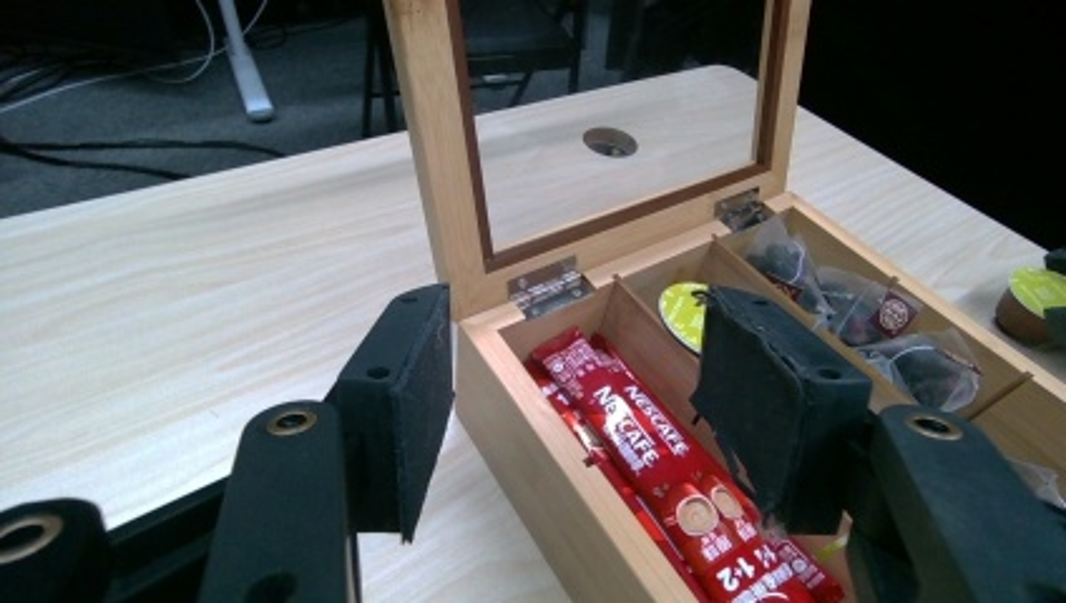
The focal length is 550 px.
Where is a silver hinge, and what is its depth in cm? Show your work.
Pixel: (554, 285)
Opposite edges: (542, 270), (557, 307)
Apparent span = √((557 − 542)² + (307 − 270)²) = 40 px
Real span ≈ 1.9 cm
Distance from the camera = focal length × real span / apparent span = 550 × 1.9 / 40 = 26.1 cm
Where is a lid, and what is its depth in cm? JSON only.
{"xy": [634, 152], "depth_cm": 26.8}
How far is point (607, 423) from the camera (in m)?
0.228
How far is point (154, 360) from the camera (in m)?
0.286
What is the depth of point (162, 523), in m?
0.060
